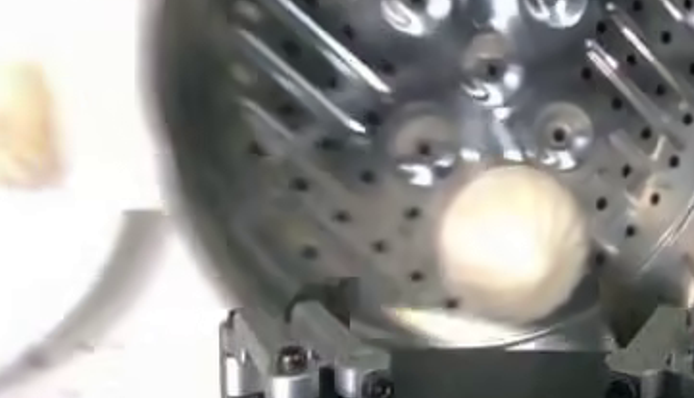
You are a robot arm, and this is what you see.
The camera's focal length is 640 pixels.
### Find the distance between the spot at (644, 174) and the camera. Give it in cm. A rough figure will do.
33 cm.

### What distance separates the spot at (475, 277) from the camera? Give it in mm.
311 mm.

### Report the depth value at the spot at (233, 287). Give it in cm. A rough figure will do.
28 cm.

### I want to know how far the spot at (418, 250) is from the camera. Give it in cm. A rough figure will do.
32 cm.

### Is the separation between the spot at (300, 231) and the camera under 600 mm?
Yes.

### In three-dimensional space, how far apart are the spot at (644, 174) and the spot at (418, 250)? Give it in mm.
135 mm.

